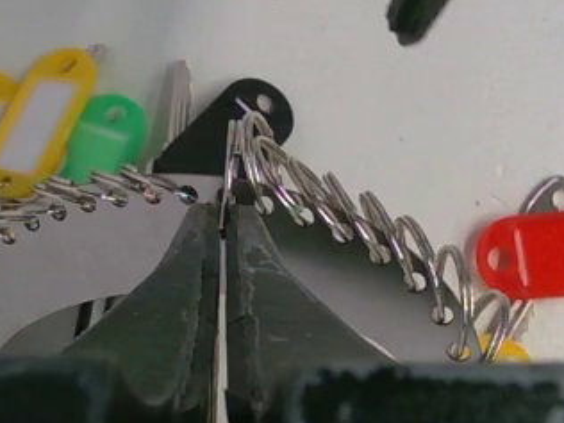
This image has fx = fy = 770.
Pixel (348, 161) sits 217 mm from the camera.
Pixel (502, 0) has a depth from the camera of 225 mm.
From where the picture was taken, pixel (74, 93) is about 212 mm away.
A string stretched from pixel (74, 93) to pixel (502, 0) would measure 127 mm.
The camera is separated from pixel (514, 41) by 223 mm.
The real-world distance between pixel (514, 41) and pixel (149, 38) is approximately 107 mm.
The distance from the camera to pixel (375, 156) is 217 mm.
